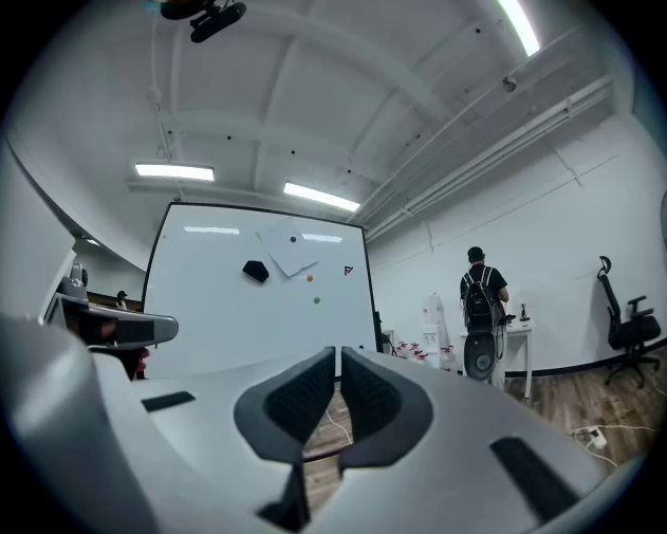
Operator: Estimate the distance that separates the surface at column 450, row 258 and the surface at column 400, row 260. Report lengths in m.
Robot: Looks like 1.112 metres.
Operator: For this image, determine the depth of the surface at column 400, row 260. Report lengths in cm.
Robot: Estimated at 331.4 centimetres.
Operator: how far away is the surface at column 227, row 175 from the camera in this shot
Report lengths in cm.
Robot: That's 261.2 centimetres.
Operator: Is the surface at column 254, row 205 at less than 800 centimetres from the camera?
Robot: yep
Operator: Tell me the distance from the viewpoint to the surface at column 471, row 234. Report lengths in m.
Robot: 2.044 metres, roughly.
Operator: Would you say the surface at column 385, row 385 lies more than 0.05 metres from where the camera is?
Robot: yep
